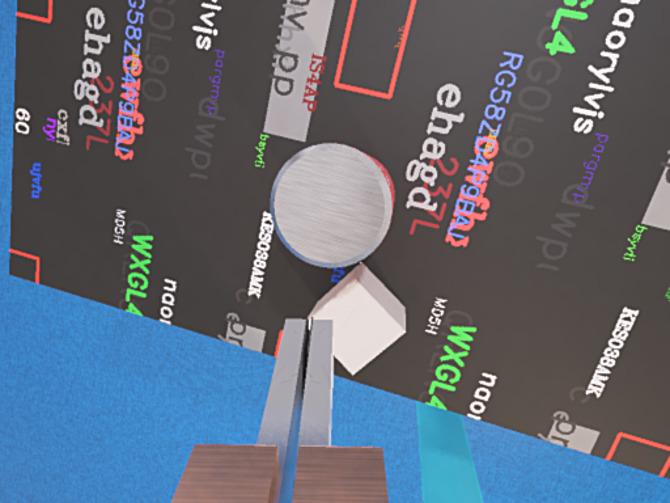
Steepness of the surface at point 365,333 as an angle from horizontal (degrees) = 0
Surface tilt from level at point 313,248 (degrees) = 0
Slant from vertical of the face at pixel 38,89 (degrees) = 90
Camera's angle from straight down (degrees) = 15
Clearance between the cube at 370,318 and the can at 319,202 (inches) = 0.8
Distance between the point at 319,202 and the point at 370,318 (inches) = 4.3
